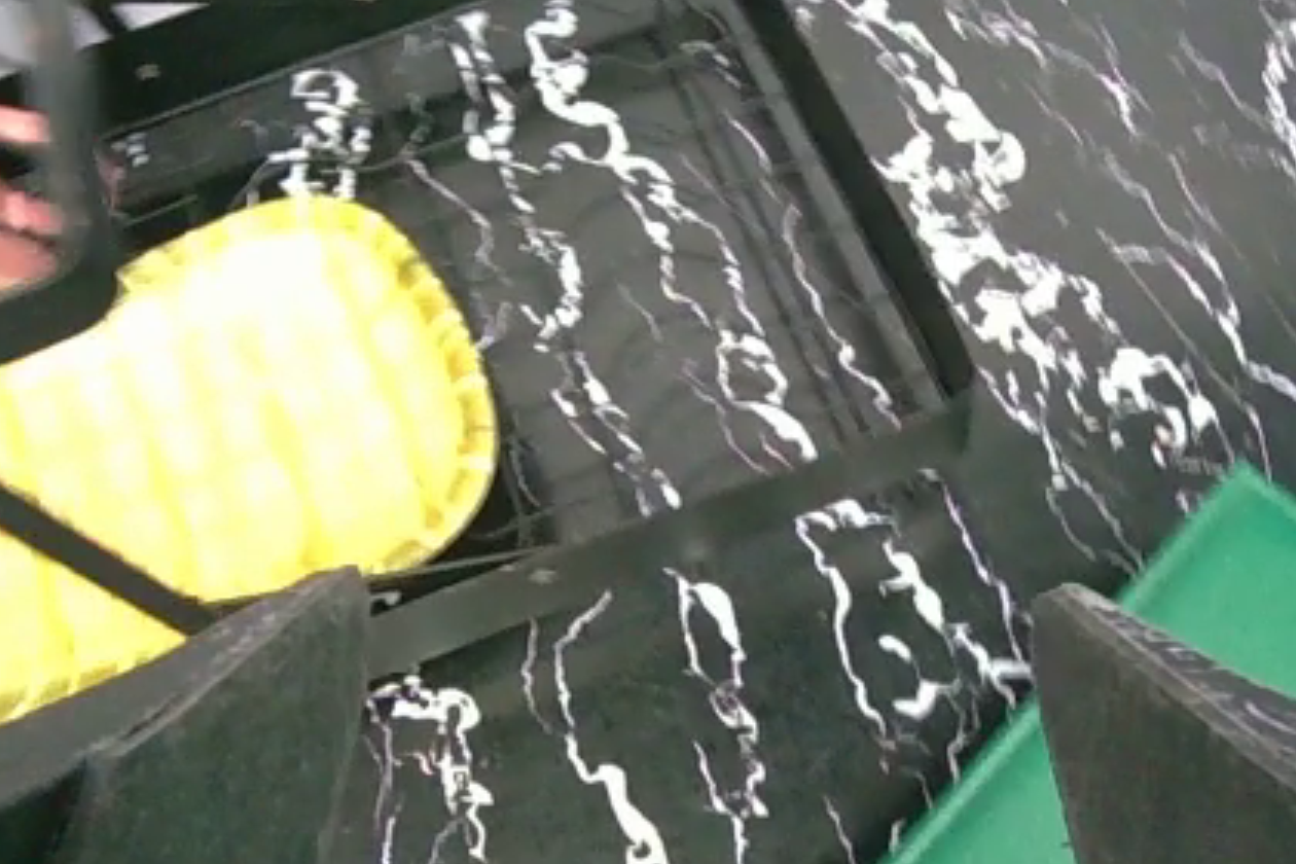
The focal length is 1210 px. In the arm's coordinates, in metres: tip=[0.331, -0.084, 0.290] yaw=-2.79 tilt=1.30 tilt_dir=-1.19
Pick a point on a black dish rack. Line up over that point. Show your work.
Black dish rack: pixel (569, 81)
Going straight down, the gripper lands at: (791, 861)
Gap right in the image ≈ -0.093 m
Gap up in the image ≈ 0.333 m
Image right, in the arm's axes = (cos(yaw), sin(yaw)) = (cos(-2.79), sin(-2.79)) = (-0.939, -0.344)
Image up, in the arm's axes = (-sin(yaw), cos(yaw)) = (0.344, -0.939)
Move = gap right × image right + gap up × image up = -0.093 × (-0.939, -0.344) + 0.333 × (0.344, -0.939) = (0.202, -0.281) m
New position = tip + move = (0.331, -0.084) + (0.202, -0.281) = (0.533, -0.365) m
Distance to move = √(0.202² + (-0.281)²) = 0.346 m
Lined up before the move (within 0.02 m)? 0.346 ≥ 0.02, so no
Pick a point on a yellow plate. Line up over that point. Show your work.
Yellow plate: pixel (273, 415)
Going straight down, the gripper lands at: (791, 861)
Gap right in the image ≈ -0.191 m
Gap up in the image ≈ 0.156 m
Image right, in the arm's axes = (cos(yaw), sin(yaw)) = (cos(-2.79), sin(-2.79)) = (-0.939, -0.344)
Image up, in the arm's axes = (-sin(yaw), cos(yaw)) = (0.344, -0.939)
Move = gap right × image right + gap up × image up = -0.191 × (-0.939, -0.344) + 0.156 × (0.344, -0.939) = (0.233, -0.081) m
New position = tip + move = (0.331, -0.084) + (0.233, -0.081) = (0.564, -0.165) m
Distance to move = √(0.233² + (-0.081)²) = 0.247 m
Lined up before the move (within 0.02 m)? 0.247 ≥ 0.02, so no
